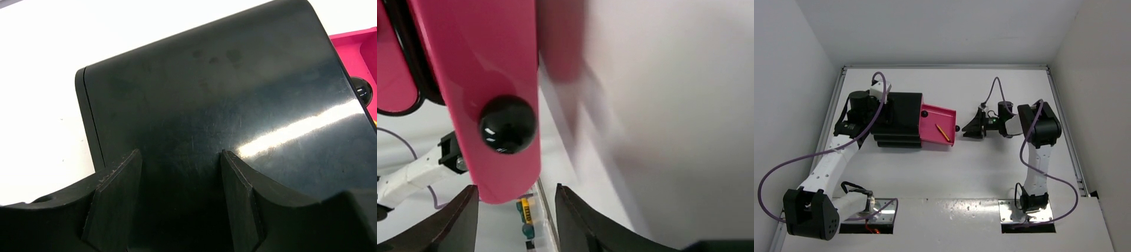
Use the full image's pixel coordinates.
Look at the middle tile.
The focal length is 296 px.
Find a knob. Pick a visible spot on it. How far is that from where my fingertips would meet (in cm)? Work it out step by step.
Where the fingertips would meet: pixel (516, 192), depth ≈ 14.9 cm
Knob: pixel (507, 124), depth ≈ 14.2 cm
Ahead = object depth − fingertip depth = 14.2 − 14.9 = -0.7 cm
Right of the fingertips ≈ -0.4 cm
Down from the fingertips ≈ -3.4 cm
Total distance = √(ahead² + right² + down²) = √((-0.7)² + (-0.4)² + (-3.4)²) = 3.5 cm
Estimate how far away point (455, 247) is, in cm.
9.3
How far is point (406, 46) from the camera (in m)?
0.262
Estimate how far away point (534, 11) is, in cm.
13.2
